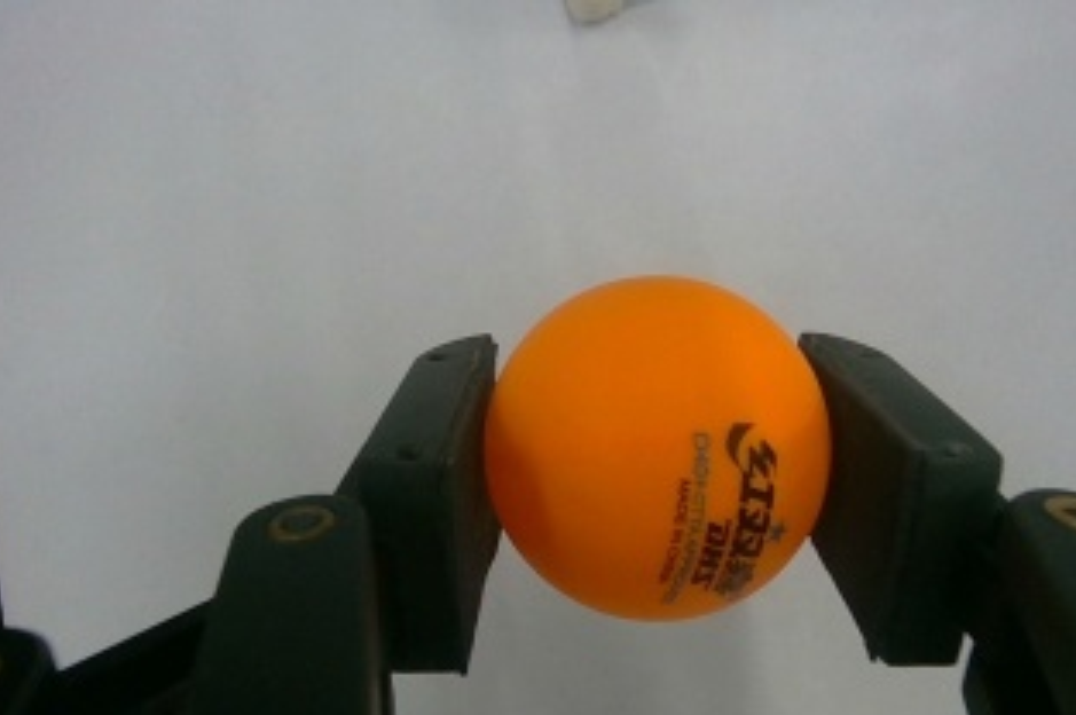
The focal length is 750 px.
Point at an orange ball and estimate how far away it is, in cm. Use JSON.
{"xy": [658, 448], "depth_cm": 8.4}
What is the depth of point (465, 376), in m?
0.097
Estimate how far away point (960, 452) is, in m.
0.075
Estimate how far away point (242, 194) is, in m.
0.175
